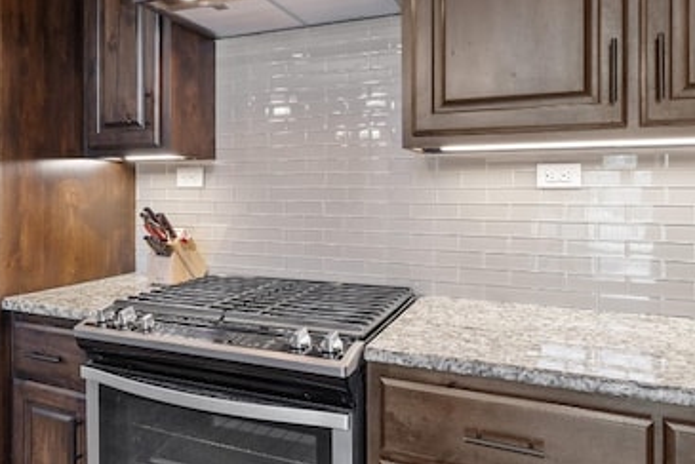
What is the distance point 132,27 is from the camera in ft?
6.86

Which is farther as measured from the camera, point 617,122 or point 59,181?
point 59,181

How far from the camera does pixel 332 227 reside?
227cm

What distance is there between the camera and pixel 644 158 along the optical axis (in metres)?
1.90

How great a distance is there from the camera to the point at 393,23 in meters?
2.12

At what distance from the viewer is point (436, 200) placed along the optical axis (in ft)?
6.94

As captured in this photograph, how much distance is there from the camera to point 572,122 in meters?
1.63

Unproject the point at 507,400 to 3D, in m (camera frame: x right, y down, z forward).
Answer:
(0.33, 0.35, 1.42)

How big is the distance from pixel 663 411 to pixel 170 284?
1.56m

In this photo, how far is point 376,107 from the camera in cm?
217

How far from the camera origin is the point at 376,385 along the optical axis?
1527 mm

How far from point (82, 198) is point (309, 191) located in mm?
844

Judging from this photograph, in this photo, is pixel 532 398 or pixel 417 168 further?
pixel 417 168

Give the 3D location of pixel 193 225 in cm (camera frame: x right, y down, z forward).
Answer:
(-61, -3, 246)

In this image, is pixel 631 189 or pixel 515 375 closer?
pixel 515 375

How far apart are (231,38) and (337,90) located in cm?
50

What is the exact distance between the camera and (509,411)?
1411 mm

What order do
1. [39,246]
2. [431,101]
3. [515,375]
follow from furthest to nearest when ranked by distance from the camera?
1. [39,246]
2. [431,101]
3. [515,375]

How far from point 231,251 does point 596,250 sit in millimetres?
1259

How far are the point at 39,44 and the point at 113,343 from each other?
1074 millimetres

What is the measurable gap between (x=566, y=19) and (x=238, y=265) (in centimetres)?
141

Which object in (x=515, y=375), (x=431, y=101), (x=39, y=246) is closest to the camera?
(x=515, y=375)

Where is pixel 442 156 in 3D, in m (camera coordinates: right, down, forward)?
(0.30, -0.25, 2.10)
